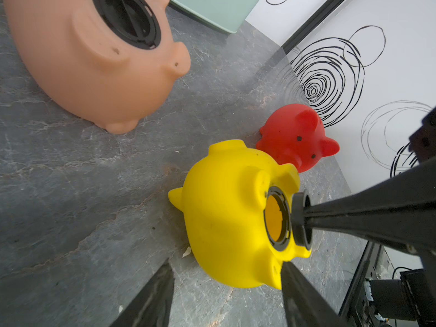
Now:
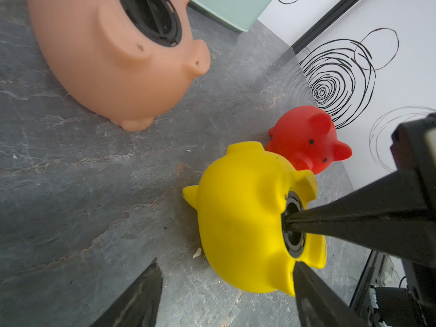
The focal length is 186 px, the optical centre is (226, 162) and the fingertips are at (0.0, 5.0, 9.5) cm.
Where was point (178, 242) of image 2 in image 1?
[167, 242]
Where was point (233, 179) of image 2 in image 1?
[214, 178]
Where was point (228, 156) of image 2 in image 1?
[210, 155]
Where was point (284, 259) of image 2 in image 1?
[268, 254]
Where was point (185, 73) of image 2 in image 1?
[165, 75]
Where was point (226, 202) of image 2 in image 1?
[210, 199]
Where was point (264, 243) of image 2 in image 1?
[249, 240]
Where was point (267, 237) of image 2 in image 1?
[251, 234]
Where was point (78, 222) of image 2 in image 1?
[64, 224]
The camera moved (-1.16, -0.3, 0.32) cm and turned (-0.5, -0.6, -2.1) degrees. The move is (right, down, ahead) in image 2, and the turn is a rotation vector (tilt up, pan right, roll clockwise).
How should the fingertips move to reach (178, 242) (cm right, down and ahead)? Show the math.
In image 1: (167, 242)
Lens distortion: small
Corrected for the turn = (167, 242) rotated by (0.5, 0.6, 2.1) degrees = (167, 238)
Disparity in x = 167 - 178 = -11 px
Pixels from centre = 167 - 226 = -59 px
Depth = (focal length * move right - pixels from centre * move ahead) / disparity = (186 * (-1.16) - (-59) * 0.32) / (-11) = (-215.76 - (-18.88)) / (-11) = -196.88 / (-11) = 17.9 cm
Right of the camera ≈ -4.6 cm
Down from the camera ≈ 7.2 cm
Offset = (right, down, depth) - fingertips = (-4.6, 7.2, 17.9) - (0.0, 5.0, 9.5) = (-4.6, 2.2, 8.4) cm
Would closing now pinch that exact spot? no
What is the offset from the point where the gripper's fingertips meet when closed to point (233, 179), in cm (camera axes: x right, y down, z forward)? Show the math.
In image 1: (214, 178)
Lens distortion: small, but non-square pixels can throw off triangulation
Depth by eye ≈ 13.7 cm
Right of the camera ≈ 0.5 cm
Down from the camera ≈ 1.1 cm
Offset = (right, down, depth) - fingertips = (0.5, 1.1, 13.7) - (0.0, 5.0, 9.5) = (0.5, -3.9, 4.2) cm
Would closing now pinch that exact spot? no
